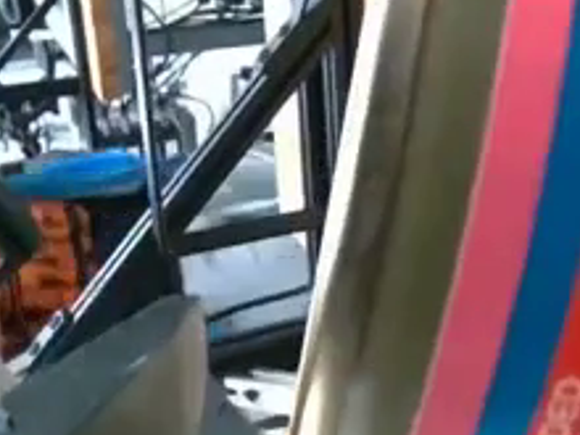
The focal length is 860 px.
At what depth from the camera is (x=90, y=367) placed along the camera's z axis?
0.085m

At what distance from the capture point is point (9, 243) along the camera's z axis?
188mm

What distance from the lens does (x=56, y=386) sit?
81 millimetres

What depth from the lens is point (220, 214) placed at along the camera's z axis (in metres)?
0.563

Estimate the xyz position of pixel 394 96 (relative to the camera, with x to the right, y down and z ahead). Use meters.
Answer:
(0.007, -0.008, 0.056)

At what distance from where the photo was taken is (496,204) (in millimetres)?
56

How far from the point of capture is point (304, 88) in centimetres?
57.5

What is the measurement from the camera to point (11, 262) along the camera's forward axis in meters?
0.187

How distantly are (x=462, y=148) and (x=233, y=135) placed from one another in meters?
0.505

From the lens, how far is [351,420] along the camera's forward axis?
63 millimetres

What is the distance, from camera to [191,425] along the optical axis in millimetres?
97

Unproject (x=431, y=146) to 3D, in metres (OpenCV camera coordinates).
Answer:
(0.009, -0.005, 0.056)

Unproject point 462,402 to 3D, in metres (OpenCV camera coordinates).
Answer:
(0.012, 0.013, 0.061)

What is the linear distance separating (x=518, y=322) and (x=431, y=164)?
1.2 centimetres

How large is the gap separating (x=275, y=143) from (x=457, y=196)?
557mm
